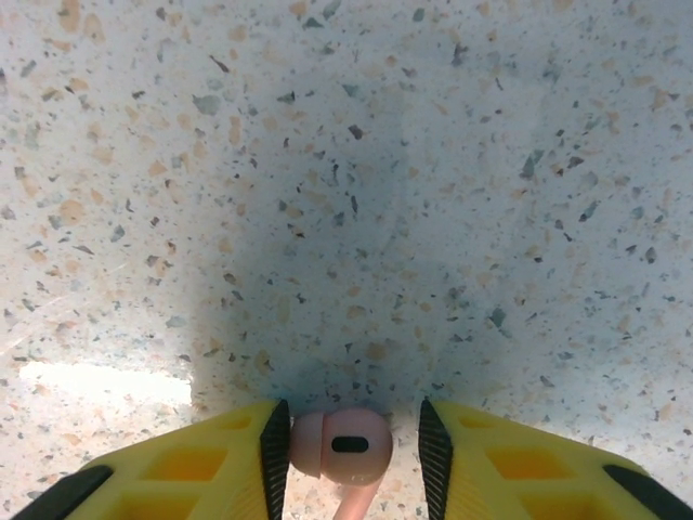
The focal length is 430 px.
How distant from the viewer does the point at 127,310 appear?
8.5cm

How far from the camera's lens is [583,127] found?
0.081 meters

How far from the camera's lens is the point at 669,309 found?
9.3 cm

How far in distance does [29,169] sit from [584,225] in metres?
0.108

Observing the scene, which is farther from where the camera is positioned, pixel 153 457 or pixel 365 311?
pixel 365 311

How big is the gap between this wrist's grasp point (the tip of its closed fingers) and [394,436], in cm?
1.1

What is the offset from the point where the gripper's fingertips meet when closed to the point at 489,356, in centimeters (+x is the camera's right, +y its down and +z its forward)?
(3.0, -1.4, 0.0)

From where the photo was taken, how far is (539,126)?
81mm

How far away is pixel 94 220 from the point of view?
0.080 m

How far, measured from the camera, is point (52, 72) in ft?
0.240

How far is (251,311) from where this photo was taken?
87 millimetres

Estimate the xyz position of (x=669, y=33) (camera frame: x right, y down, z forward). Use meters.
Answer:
(0.060, -0.043, 0.078)

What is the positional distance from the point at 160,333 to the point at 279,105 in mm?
51

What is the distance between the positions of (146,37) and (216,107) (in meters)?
0.016

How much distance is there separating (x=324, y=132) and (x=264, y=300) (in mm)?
35

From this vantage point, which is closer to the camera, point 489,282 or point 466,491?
point 466,491

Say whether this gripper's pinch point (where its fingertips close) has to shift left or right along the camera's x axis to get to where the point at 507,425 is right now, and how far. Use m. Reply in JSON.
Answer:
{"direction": "right", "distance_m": 0.027}

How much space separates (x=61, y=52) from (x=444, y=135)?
69mm

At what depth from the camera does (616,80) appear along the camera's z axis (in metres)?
0.080

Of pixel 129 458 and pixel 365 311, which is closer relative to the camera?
pixel 129 458

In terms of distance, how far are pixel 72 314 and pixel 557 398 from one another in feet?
0.350

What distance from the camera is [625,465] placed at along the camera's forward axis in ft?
0.203

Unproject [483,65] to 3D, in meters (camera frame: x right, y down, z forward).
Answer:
(0.025, -0.037, 0.077)

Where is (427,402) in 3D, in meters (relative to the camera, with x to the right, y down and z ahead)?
(0.016, 0.028, 0.087)
